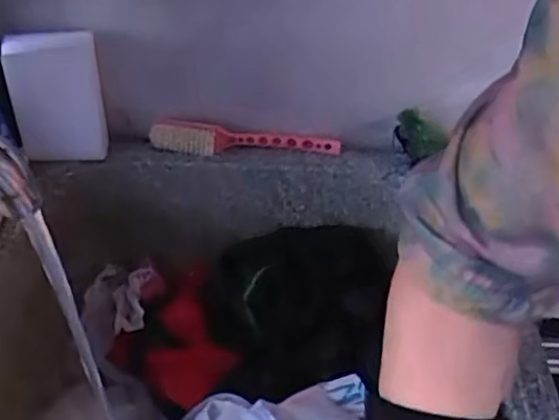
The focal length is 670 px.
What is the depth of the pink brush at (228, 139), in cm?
78.0
